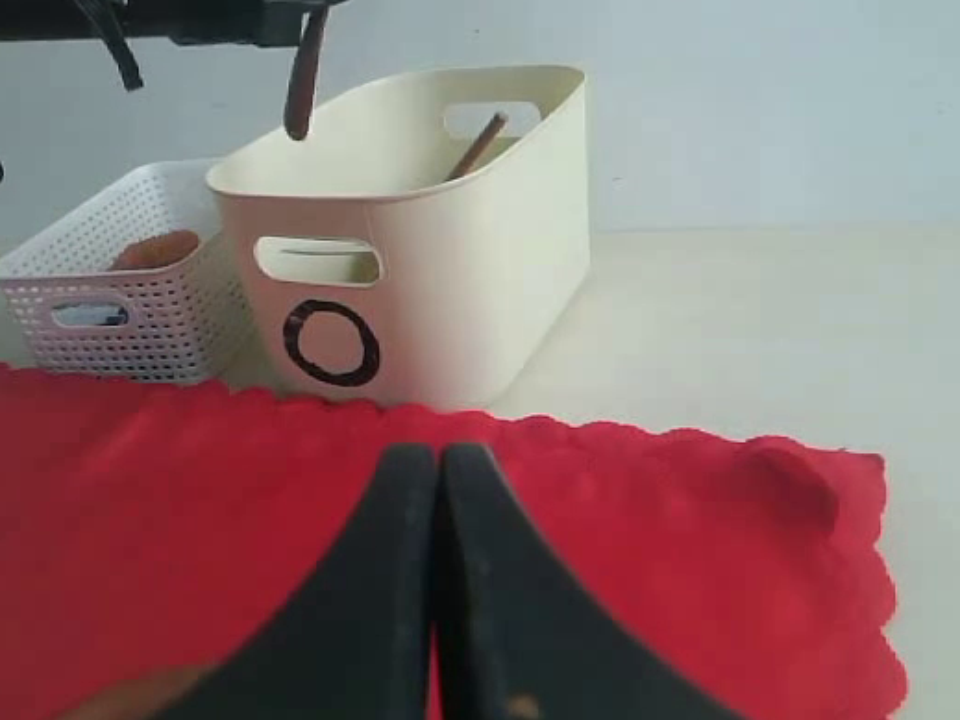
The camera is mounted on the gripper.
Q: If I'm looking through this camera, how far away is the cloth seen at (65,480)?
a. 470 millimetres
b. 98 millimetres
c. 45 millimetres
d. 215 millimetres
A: a
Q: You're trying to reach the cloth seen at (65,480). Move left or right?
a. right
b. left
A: b
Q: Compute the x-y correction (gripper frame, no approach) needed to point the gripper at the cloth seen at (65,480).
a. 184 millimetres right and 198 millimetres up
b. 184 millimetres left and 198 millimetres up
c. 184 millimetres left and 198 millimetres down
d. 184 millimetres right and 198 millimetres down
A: c
